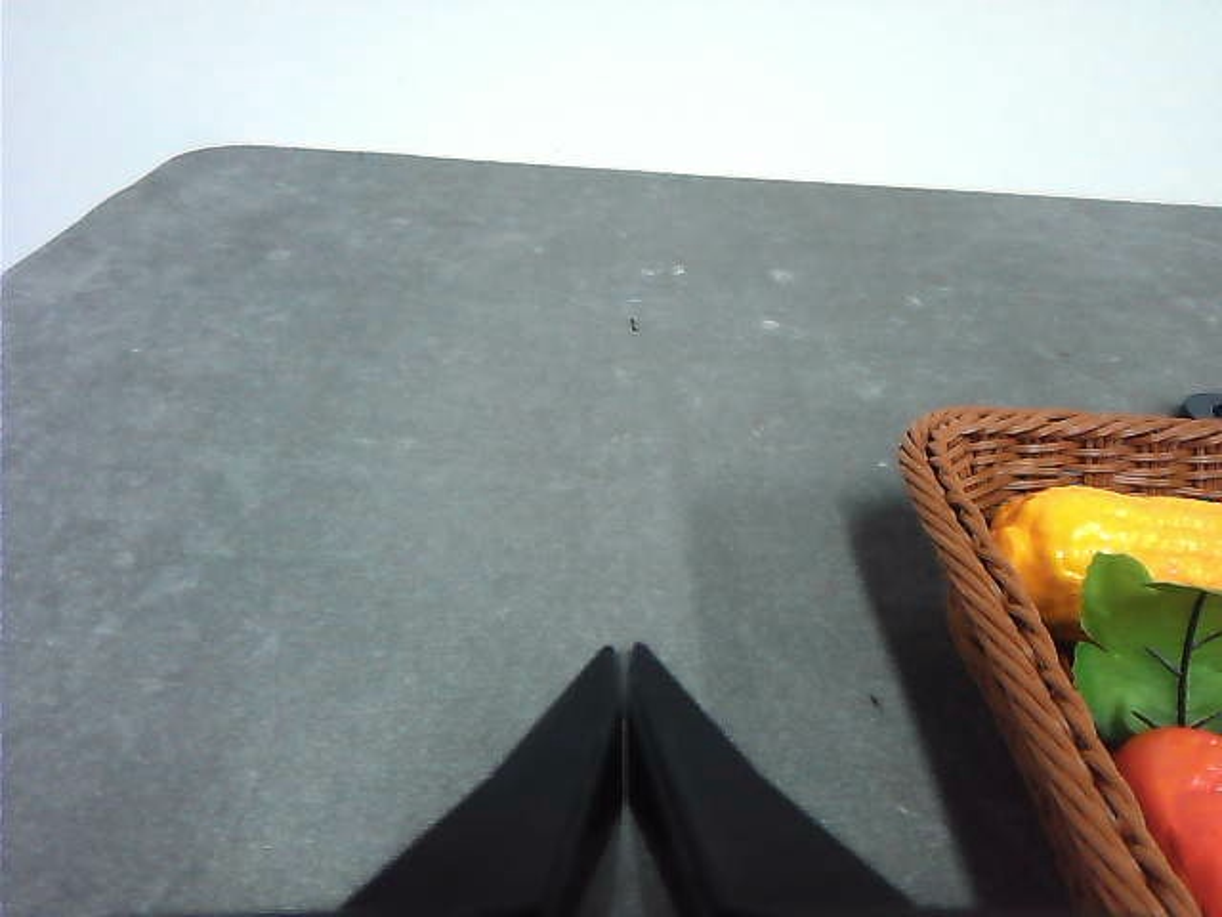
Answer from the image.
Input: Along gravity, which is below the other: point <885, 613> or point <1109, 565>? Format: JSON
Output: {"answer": "point <885, 613>"}
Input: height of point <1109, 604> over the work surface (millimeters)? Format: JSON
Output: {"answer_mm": 65}
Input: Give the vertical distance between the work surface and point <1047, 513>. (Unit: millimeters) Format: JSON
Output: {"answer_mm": 61}
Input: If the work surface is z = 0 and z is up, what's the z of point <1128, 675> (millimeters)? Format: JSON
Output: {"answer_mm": 50}
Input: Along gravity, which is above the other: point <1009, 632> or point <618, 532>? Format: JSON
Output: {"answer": "point <1009, 632>"}
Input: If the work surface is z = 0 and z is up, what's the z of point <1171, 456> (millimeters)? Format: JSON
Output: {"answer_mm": 57}
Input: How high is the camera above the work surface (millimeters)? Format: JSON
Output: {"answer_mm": 212}
